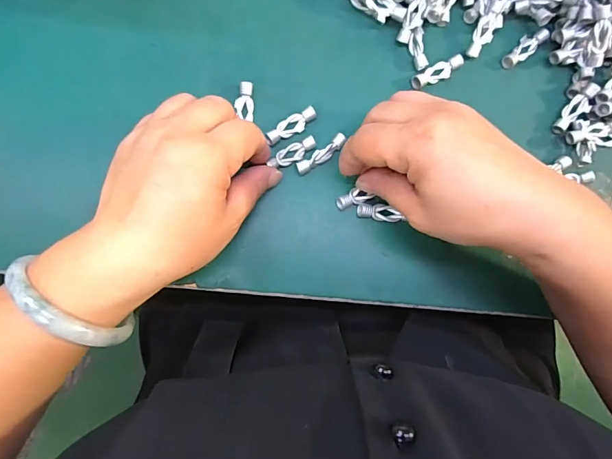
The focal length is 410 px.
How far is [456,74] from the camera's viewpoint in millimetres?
291

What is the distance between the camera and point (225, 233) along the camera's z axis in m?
0.227

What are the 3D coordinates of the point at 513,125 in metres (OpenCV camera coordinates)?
(0.145, -0.073, 0.288)

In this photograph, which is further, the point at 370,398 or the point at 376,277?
the point at 376,277

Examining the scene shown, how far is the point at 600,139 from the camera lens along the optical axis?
29.2cm

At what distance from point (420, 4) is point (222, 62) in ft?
0.452

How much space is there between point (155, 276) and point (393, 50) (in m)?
0.217

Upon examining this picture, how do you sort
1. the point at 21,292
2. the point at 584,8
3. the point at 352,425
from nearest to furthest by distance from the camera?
the point at 352,425 < the point at 21,292 < the point at 584,8

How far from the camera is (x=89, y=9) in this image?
0.900ft

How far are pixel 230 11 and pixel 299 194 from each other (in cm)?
13.3

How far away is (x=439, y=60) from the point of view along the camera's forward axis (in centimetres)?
28.5

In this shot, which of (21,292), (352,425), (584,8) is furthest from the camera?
(584,8)

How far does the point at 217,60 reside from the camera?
0.276 metres

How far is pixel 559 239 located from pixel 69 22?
31.8 centimetres

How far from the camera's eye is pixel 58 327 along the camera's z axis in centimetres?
19.3

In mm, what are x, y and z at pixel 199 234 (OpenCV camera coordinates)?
(-54, 3, 208)

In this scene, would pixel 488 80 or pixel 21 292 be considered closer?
pixel 21 292

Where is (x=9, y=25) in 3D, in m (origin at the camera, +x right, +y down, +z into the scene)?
(-0.189, -0.130, 0.265)

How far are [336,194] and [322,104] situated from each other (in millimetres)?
64

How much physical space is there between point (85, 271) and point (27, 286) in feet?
0.089

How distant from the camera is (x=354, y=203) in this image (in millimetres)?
273

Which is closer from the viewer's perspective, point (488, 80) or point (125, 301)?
point (125, 301)

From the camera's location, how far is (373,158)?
222 millimetres
